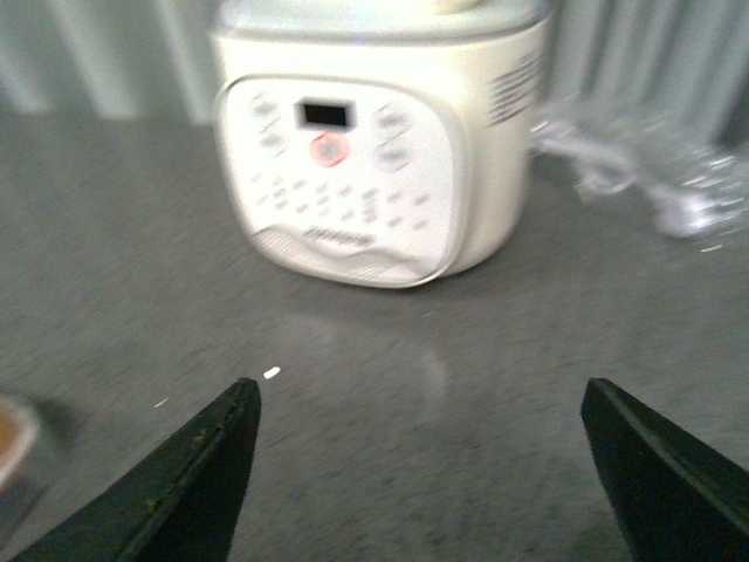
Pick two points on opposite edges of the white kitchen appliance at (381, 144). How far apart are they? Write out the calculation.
Physical size ≈ 17.9 cm
Edges: (218, 144), (528, 144)
Size in pixels = 528 - 218 = 310 px
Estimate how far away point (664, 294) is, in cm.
29.8
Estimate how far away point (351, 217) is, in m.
0.268
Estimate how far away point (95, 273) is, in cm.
36.3
